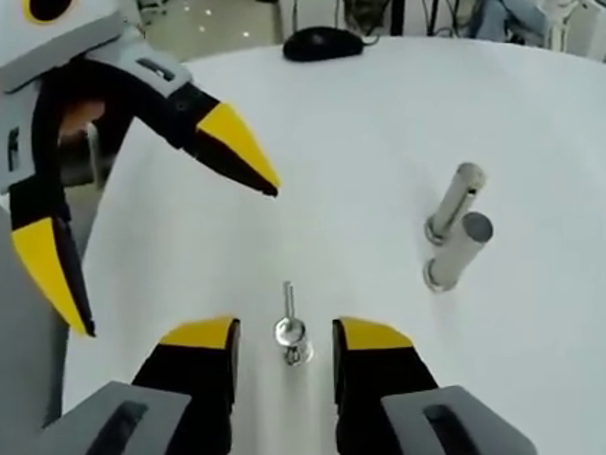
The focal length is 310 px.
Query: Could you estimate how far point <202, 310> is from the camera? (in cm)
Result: 19.2 cm
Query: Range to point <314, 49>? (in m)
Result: 0.343 m
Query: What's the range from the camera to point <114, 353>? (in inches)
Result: 6.8 in
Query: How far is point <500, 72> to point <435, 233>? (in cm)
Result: 32.5 cm
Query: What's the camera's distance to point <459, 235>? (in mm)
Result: 146 mm
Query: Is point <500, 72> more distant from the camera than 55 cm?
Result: No
